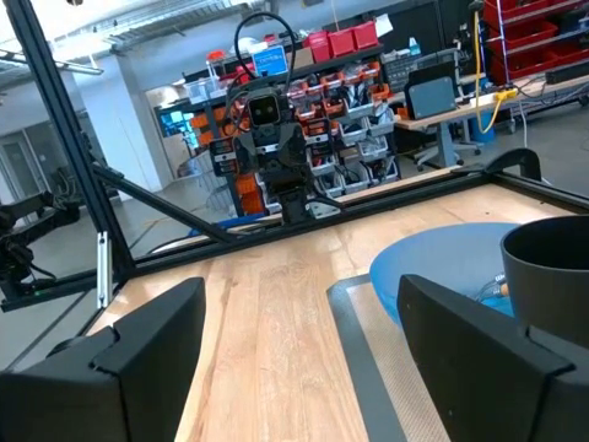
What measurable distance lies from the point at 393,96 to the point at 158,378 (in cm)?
260.1

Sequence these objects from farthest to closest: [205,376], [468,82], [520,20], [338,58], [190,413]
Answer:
[520,20] → [468,82] → [338,58] → [205,376] → [190,413]

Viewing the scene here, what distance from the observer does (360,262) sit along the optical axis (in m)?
0.585

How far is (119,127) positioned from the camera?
5.327 m

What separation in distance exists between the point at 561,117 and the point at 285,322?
18.164 ft

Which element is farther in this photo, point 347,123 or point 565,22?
point 565,22

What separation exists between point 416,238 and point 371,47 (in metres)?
2.078

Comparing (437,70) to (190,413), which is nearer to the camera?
(190,413)

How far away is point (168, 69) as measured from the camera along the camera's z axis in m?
5.272

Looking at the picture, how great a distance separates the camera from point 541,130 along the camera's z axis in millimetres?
4522

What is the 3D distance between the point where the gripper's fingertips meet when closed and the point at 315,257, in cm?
53.9

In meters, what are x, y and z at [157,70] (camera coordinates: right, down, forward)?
(-1.876, -2.055, 5.270)

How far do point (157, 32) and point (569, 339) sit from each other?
18.968ft

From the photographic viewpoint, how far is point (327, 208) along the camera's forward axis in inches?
31.65

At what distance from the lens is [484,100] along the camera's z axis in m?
2.347

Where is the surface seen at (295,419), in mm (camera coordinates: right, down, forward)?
(0, 166, 329)

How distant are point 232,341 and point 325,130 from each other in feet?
6.733

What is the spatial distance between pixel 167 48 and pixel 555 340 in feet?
19.419

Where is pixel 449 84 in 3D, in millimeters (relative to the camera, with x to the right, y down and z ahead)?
(884, -784, 2343)

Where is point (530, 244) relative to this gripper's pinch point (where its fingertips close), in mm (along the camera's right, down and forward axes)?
(151, -4, 159)

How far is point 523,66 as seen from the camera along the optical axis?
491.8 centimetres

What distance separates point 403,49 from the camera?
4974 millimetres

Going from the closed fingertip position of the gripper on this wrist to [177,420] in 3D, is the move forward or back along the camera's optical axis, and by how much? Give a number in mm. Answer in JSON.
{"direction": "back", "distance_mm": 27}

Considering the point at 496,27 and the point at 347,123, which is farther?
the point at 496,27

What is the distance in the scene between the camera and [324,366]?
38.4cm

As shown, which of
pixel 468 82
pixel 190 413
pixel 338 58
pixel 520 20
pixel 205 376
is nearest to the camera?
pixel 190 413

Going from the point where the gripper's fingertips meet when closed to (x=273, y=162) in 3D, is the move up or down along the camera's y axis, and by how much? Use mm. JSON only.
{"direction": "up", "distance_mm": 108}
